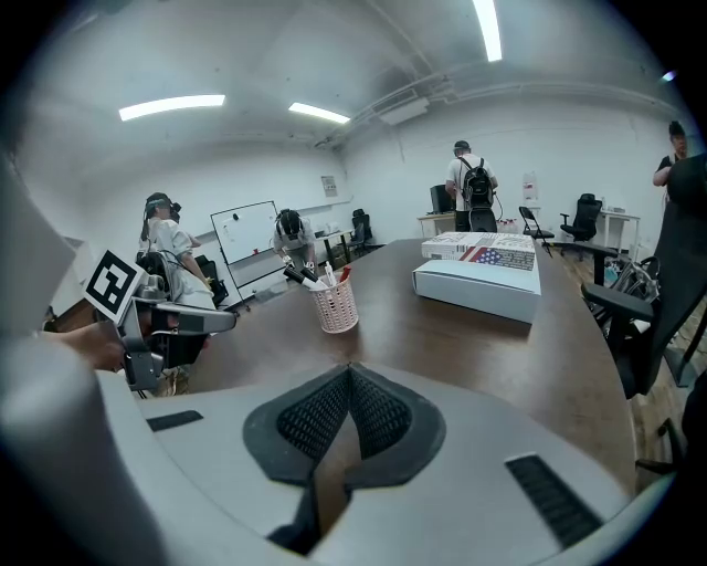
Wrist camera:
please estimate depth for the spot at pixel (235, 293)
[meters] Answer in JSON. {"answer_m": 2.71}
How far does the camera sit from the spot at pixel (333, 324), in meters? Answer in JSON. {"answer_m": 0.32}
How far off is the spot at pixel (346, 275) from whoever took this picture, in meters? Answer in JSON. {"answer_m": 0.30}
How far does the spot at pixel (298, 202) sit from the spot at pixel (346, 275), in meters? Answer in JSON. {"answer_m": 3.79}
